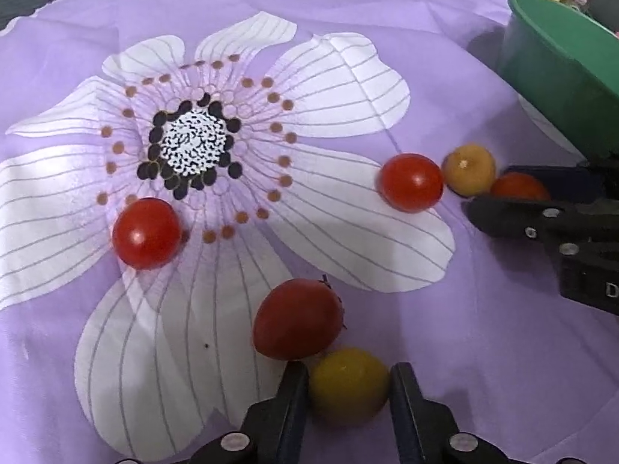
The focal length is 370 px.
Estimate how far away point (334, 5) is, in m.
0.257
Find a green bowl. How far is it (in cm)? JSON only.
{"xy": [608, 100], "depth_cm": 14.3}
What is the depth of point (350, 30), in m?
0.198
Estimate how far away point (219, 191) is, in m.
0.150
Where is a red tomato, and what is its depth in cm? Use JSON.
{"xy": [298, 320], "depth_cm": 11.2}
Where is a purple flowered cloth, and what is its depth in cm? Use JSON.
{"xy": [244, 92], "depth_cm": 16.0}
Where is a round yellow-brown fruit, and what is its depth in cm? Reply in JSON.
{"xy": [347, 382], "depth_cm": 10.7}
